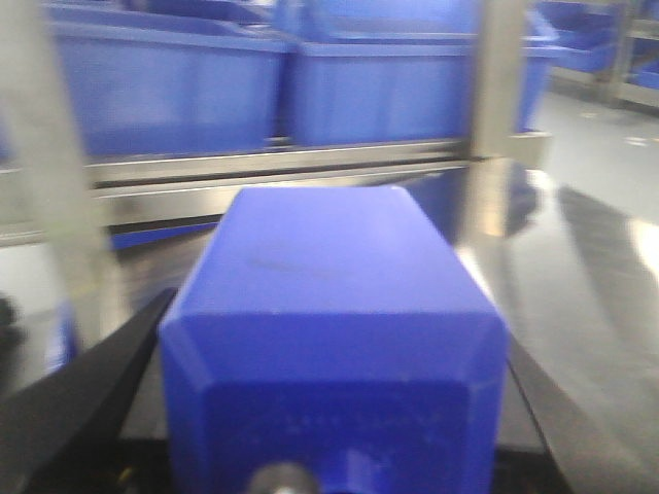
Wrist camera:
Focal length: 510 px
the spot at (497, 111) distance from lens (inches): 31
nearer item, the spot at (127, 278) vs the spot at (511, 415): spot at (511, 415)
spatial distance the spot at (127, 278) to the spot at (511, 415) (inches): 20
